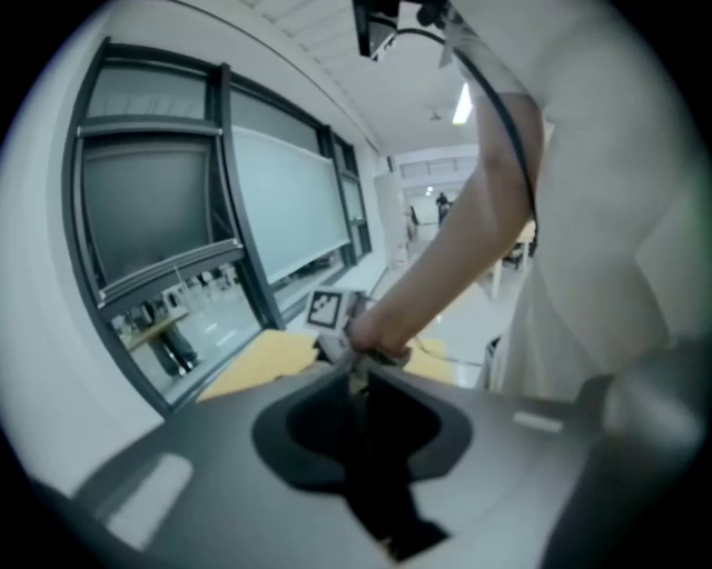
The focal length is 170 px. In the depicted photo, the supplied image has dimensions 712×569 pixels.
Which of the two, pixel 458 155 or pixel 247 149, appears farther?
pixel 458 155

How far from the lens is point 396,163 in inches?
194.14

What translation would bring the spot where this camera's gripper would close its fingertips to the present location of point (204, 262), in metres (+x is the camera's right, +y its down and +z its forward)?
(-0.824, -0.167, 0.590)

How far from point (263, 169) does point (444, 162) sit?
19.057ft

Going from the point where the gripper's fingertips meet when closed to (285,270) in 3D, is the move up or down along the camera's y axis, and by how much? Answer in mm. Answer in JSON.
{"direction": "up", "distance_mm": 167}

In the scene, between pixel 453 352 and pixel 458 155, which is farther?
pixel 458 155

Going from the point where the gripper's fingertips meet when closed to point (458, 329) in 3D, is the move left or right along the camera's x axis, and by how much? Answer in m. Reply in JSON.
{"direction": "right", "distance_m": 0.930}

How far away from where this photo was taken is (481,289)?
1.94 meters

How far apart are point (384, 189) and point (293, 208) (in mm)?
2017

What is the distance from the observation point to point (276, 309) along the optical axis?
1135mm

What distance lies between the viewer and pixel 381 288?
2.47m

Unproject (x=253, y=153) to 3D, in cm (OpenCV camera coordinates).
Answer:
(-81.3, -100.9, 97.3)

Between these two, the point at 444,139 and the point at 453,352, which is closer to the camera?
the point at 453,352

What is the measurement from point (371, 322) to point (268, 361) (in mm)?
410

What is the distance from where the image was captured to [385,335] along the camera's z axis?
0.18 metres

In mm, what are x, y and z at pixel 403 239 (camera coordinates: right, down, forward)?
(820, -825, 2970)

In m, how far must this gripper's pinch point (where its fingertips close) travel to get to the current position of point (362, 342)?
0.08

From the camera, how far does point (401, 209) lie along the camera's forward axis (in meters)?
2.87

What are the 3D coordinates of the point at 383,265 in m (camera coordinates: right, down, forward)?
(0.451, -0.352, 3.030)

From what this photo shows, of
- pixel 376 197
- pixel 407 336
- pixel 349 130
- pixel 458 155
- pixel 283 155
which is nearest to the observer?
pixel 407 336

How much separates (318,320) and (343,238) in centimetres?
217.8

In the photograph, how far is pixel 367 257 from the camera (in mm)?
2990

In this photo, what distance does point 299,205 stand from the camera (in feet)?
4.92

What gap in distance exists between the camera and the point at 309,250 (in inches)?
64.15

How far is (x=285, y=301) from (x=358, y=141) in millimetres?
3065

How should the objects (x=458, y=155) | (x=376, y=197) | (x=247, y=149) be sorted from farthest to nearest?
(x=458, y=155)
(x=376, y=197)
(x=247, y=149)

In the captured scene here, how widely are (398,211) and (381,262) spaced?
0.99 metres
